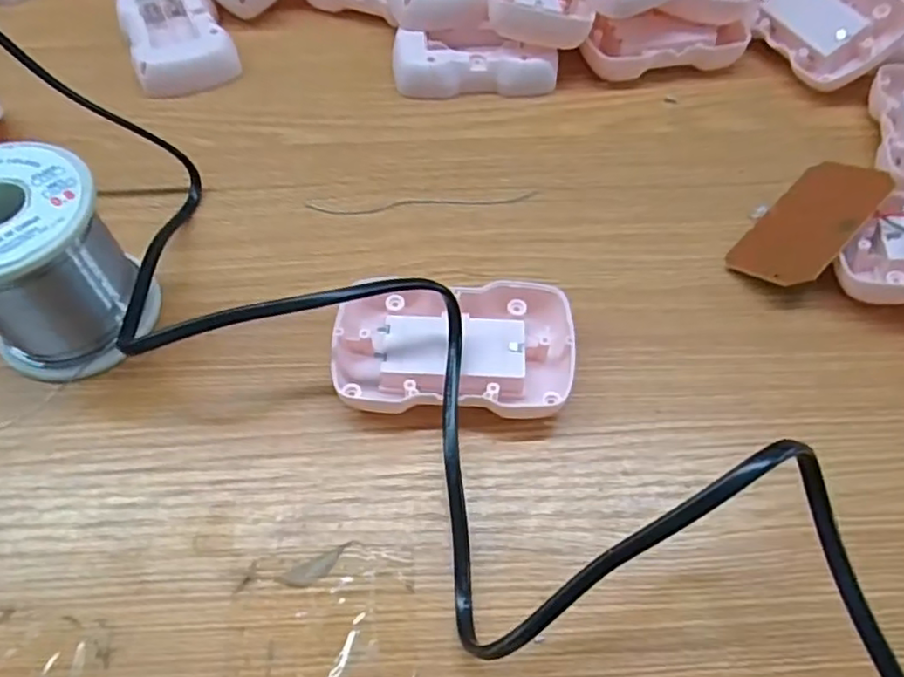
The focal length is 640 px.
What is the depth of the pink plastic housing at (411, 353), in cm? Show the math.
Edge pixels: (331, 341), (576, 353)
Real size ≈ 9.4 cm
Size in pixels = √((576 − 331)² + (353 − 341)²) = 245 px
Distance = focal length × real size / size in pixels = 640 × 9.4 / 245 = 24.6 cm
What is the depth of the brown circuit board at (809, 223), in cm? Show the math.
Edge pixels: (865, 167), (758, 278)
Real size ≈ 6.6 cm
Size in pixels = √((865 − 758)² + (278 − 167)²) = 154 px
Distance = focal length × real size / size in pixels = 640 × 6.6 / 154 = 27.4 cm
